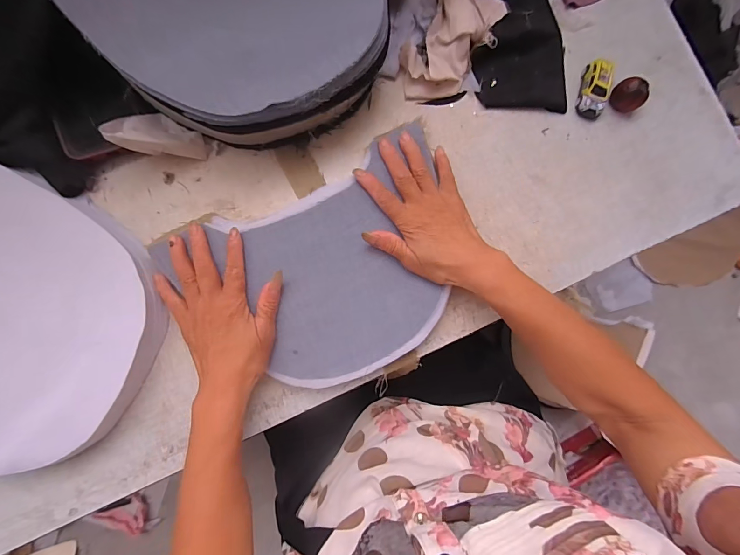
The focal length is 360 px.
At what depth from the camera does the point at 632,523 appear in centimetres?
22.0

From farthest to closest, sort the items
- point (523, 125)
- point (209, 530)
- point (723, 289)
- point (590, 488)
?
point (723, 289)
point (590, 488)
point (523, 125)
point (209, 530)

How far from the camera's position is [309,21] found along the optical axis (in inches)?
13.34

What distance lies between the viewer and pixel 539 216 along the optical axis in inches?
15.99

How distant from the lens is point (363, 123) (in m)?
0.408

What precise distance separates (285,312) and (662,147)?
1.563ft

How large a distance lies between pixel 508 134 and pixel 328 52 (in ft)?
0.718

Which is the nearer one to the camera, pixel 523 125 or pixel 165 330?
pixel 165 330

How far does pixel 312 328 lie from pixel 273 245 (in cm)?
9.2

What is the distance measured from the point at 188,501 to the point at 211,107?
0.334 m

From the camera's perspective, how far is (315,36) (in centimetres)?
33.5

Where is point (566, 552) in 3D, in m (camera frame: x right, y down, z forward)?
(0.114, 0.160, 0.210)

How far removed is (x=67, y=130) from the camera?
36.3cm

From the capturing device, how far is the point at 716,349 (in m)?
0.875

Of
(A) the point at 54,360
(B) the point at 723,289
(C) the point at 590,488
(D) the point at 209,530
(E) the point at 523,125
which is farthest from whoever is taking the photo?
(B) the point at 723,289

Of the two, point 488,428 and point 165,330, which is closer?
point 165,330

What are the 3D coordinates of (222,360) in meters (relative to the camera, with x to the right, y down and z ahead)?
(-0.133, 0.075, 0.325)

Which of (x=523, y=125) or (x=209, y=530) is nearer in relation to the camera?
(x=209, y=530)

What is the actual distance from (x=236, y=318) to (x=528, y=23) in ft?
1.507

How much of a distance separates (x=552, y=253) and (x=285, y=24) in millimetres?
361

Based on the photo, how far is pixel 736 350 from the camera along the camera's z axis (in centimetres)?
86.3

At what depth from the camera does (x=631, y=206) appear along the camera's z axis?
412 mm

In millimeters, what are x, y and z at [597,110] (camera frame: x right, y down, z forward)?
(259, -190, 409)
